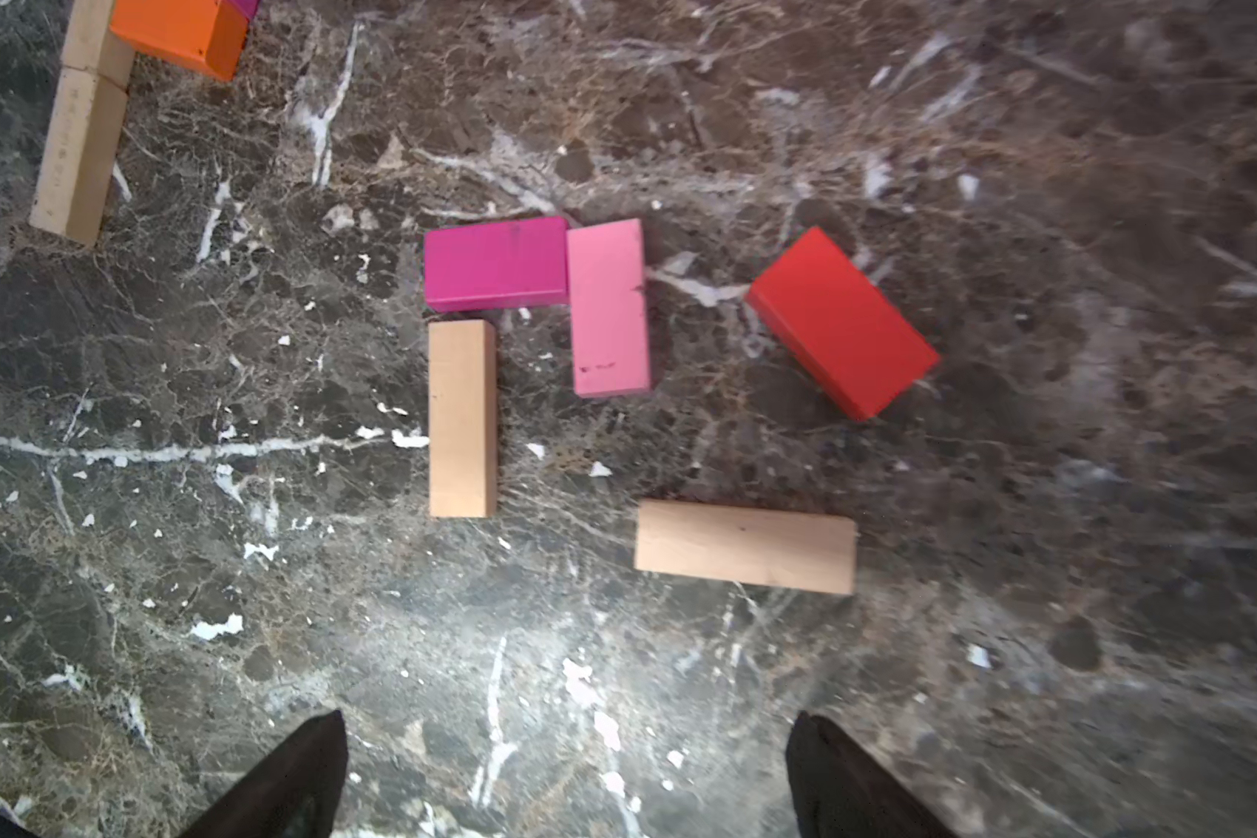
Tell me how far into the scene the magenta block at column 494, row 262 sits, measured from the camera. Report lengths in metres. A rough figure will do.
0.20
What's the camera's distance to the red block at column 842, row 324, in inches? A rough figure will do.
7
